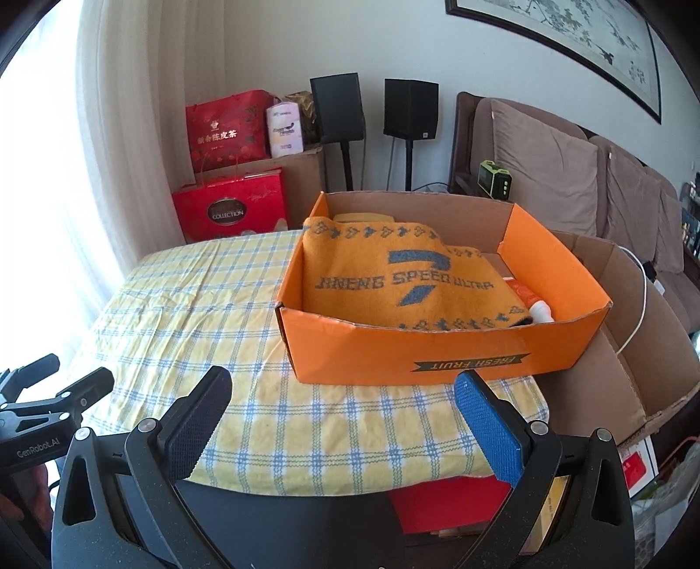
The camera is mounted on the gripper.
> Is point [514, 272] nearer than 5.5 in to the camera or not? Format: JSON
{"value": false}
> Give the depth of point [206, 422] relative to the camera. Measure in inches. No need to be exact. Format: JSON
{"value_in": 3}
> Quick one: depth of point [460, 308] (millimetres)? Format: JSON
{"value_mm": 220}
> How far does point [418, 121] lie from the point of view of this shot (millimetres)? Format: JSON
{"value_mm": 757}
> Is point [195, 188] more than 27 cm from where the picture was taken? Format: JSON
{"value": true}
